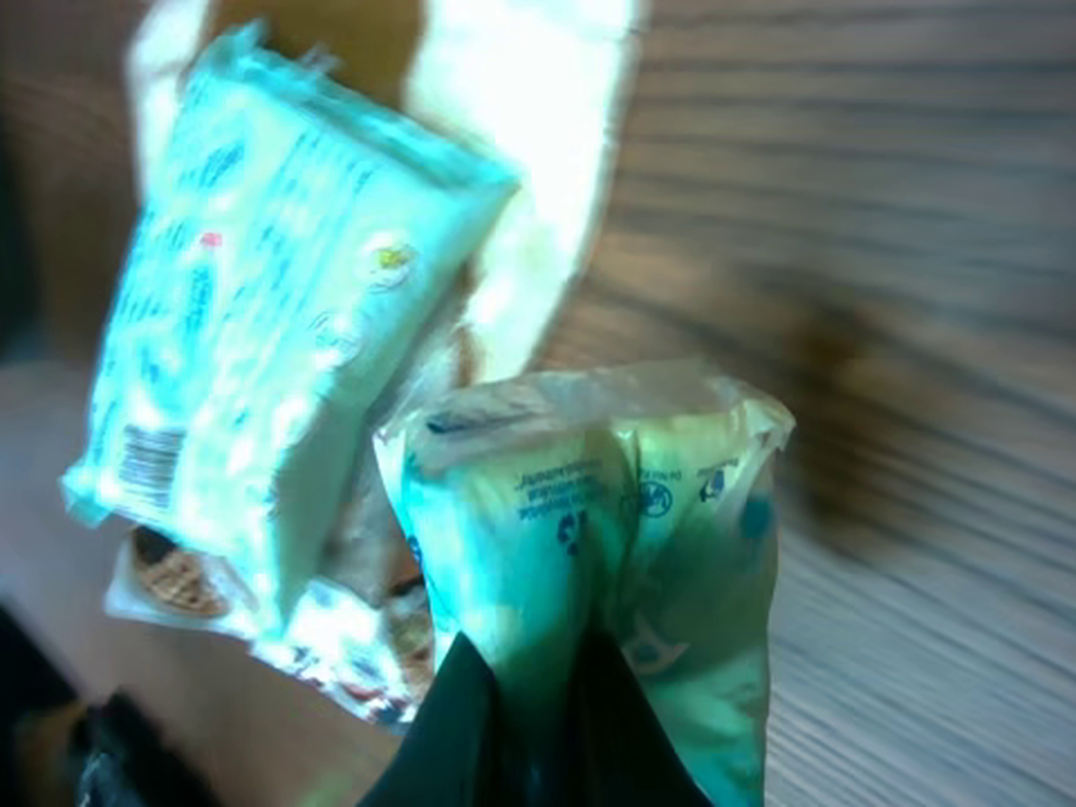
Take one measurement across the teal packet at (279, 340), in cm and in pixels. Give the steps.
Actual span ≈ 6.5 cm
Endpoints: (127, 261), (380, 392)
Apparent span = √((380 − 127)² + (392 − 261)²) = 285 px
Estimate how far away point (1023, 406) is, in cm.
11.3
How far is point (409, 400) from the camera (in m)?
0.17
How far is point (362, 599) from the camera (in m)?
0.18
